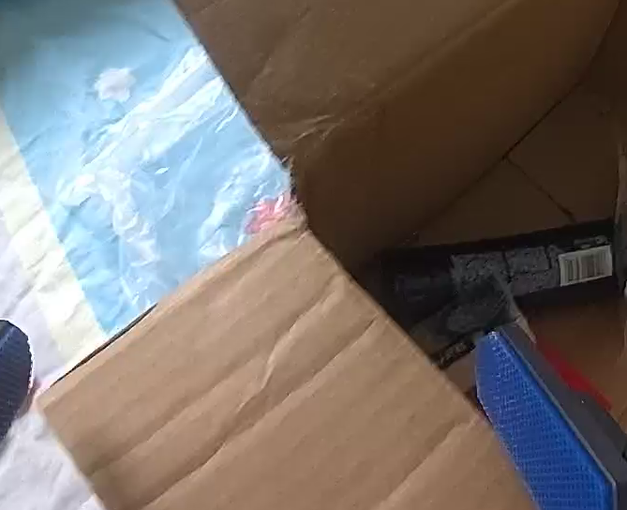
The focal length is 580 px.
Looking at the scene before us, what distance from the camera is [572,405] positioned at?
0.298 ft

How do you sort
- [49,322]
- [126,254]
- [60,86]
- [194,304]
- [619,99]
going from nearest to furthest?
[194,304]
[126,254]
[49,322]
[619,99]
[60,86]

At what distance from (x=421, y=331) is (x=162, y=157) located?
0.160 metres

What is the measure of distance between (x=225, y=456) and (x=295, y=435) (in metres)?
0.016

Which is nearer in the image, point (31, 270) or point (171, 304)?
point (171, 304)

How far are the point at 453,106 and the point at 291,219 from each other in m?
0.087

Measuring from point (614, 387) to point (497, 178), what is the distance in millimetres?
137

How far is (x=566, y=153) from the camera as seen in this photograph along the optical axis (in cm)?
32.4

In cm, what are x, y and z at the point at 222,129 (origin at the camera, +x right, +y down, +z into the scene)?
(-5.0, -6.9, 31.2)

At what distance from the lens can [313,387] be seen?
0.128 metres

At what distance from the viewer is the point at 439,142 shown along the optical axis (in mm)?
217

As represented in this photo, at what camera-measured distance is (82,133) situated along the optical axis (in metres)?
0.335

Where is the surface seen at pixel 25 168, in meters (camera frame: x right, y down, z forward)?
(-0.180, -0.051, 0.328)

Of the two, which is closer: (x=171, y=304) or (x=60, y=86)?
(x=171, y=304)

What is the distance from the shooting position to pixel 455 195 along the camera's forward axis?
0.999 feet

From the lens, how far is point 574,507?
0.260ft

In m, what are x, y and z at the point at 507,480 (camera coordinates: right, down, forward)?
(0.045, 0.053, 0.121)

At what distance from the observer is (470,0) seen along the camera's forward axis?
16.7 centimetres

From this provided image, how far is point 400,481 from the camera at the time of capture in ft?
0.391

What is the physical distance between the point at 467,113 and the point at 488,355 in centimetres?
12.7

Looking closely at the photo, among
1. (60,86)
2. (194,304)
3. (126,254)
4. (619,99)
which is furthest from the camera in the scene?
(60,86)

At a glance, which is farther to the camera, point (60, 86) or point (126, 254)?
point (60, 86)

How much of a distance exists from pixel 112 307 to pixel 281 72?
0.195 metres
